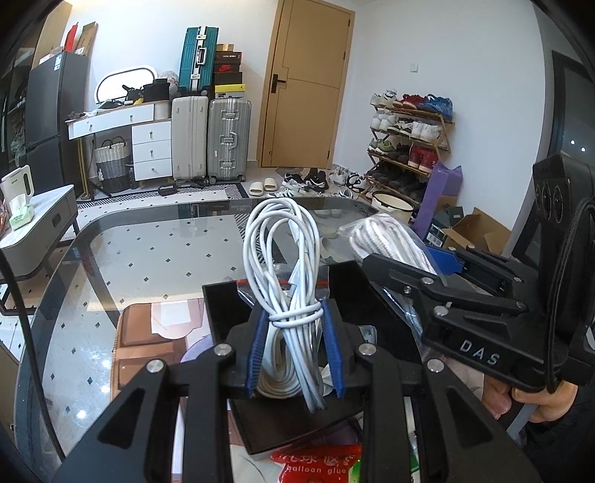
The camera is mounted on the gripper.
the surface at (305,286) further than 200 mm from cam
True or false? False.
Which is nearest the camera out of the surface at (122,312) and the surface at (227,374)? The surface at (227,374).
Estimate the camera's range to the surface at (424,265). Approximately 150 mm.
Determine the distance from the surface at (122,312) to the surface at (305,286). Approximately 217 mm.
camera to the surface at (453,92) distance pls Approximately 1061 mm.
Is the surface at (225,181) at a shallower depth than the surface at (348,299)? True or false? False.
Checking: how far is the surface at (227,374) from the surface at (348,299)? Approximately 169 mm.
